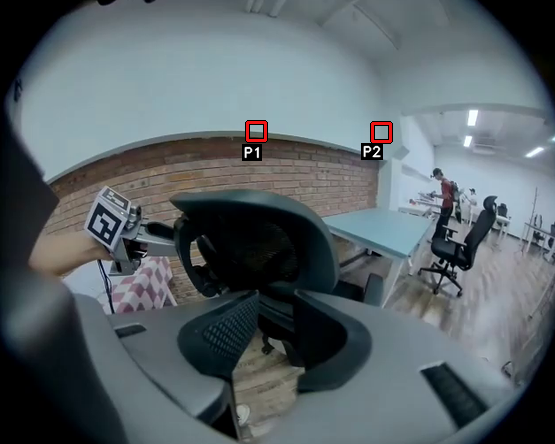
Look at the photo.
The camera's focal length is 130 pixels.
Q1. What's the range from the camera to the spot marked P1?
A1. 700 millimeters

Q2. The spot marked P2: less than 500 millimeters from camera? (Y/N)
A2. N

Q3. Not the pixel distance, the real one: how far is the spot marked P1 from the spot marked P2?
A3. 1566 millimeters

